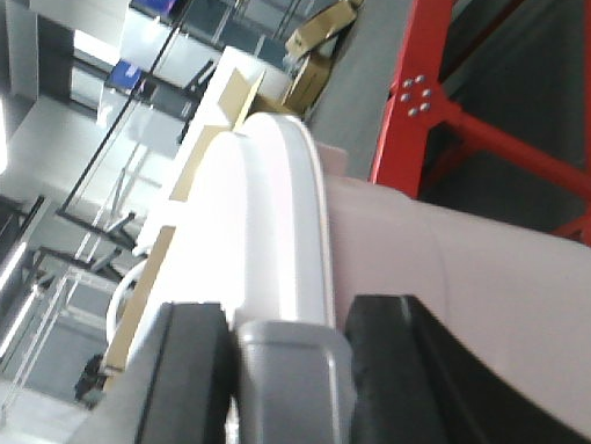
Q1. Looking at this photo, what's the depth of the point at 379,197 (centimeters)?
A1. 22.2 cm or so.

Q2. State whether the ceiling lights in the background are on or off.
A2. on

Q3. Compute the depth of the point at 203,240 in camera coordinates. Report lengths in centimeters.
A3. Around 24.8 cm.

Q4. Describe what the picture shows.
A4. A tilted close-up shows dark gripper parts at the bottom edge against a large pale, smooth surface, with a red metal frame, cardboard boxes and a brightly lit indoor workspace behind.

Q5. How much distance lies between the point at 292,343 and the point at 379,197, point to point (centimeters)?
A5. Approximately 12.7 cm.

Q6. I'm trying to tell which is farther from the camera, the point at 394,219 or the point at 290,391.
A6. I'd go with the point at 394,219.

